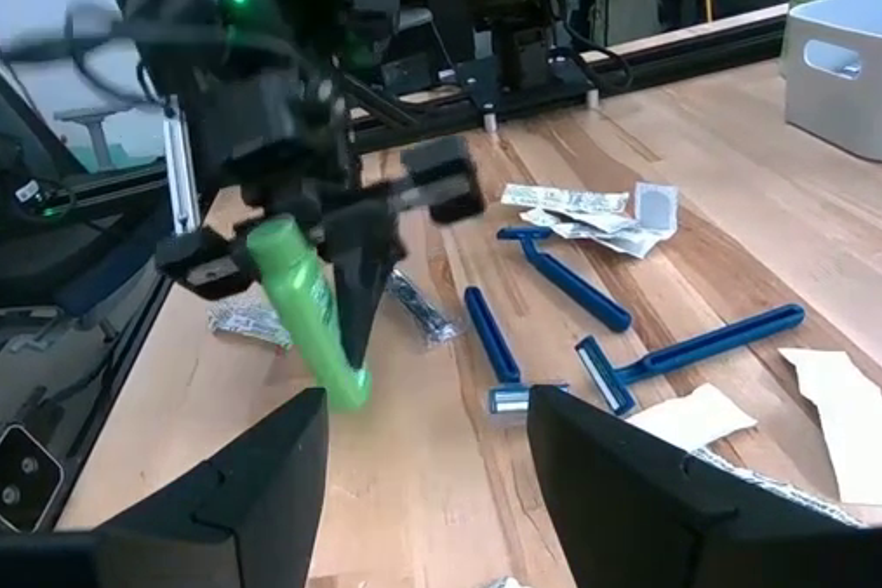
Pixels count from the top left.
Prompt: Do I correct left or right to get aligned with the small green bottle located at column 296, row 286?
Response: It's left for the small green bottle located at column 296, row 286.

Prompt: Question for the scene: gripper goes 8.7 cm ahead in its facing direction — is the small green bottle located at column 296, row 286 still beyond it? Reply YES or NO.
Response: YES.

